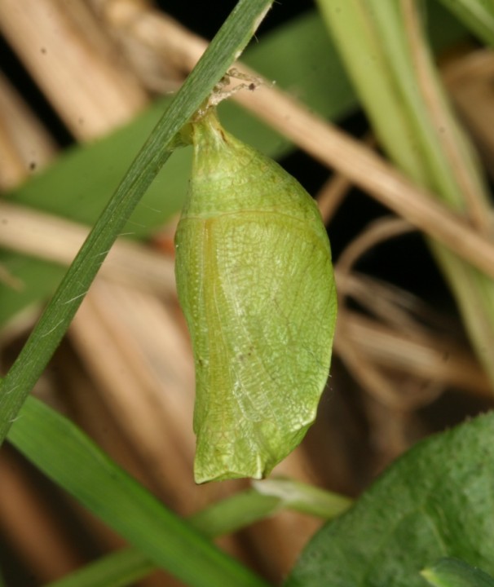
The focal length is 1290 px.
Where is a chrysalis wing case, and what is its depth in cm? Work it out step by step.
Pixel: (250, 304)
Edges: (211, 108), (260, 477)
Span in the image = √((260 − 211)² + (477 − 108)²) = 372 px
Actual span ≈ 1.6 cm
Distance = focal length × actual span / span in the image = 1290 × 1.6 / 372 = 5.5 cm
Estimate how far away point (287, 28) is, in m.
0.07
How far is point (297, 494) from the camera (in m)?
0.07
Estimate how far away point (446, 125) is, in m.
0.07
